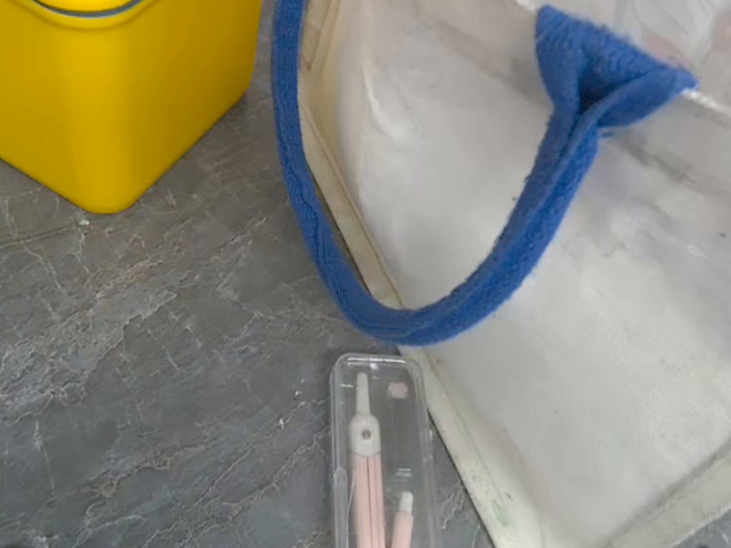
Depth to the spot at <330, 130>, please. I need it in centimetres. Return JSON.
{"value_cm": 26.8}
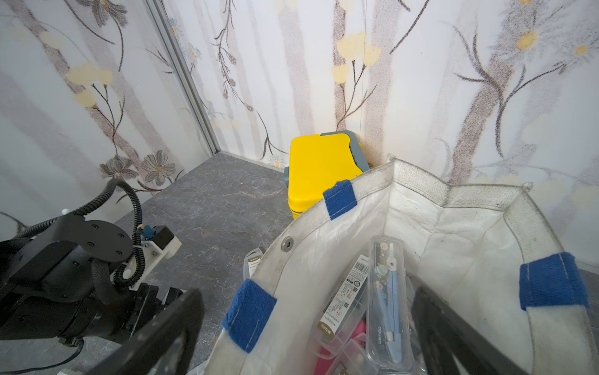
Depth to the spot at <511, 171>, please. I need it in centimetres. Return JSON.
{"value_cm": 38.4}
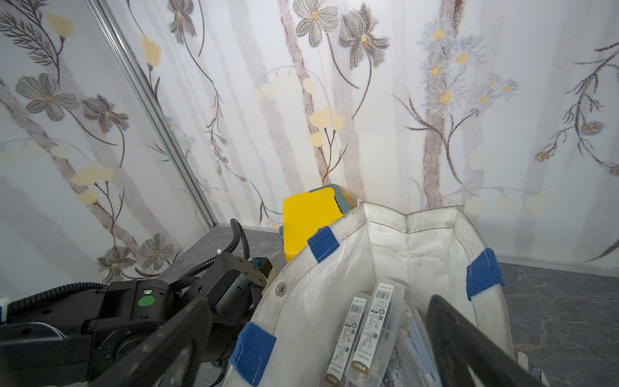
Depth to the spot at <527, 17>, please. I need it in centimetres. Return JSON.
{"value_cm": 32.2}
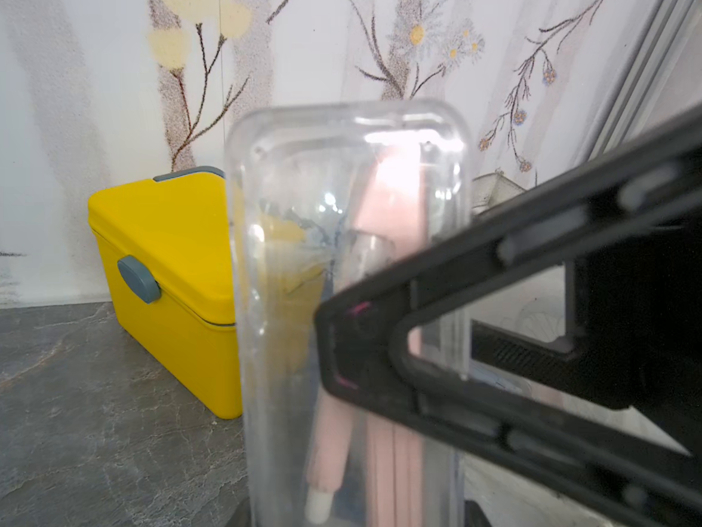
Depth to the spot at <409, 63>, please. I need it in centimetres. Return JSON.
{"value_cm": 52.4}
